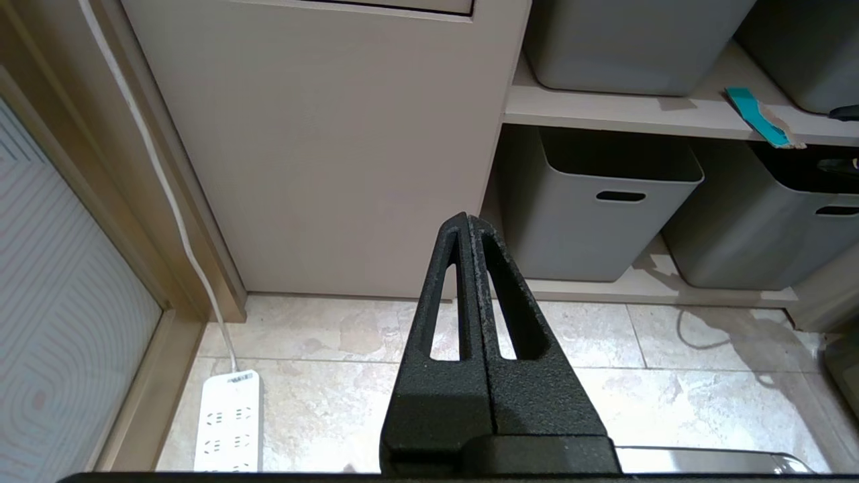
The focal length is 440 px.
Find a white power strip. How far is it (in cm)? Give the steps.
Position in the image: (231, 404)
Opposite edges: (198, 421), (261, 421)
Apparent span = 261 - 198 = 63 px
Physical span ≈ 10.1 cm
Depth = focal length * physical span / apparent span = 440 * 10.1 / 63 = 70.5 cm
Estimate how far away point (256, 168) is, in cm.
61.4
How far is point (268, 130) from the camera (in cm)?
56.4
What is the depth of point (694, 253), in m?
0.89
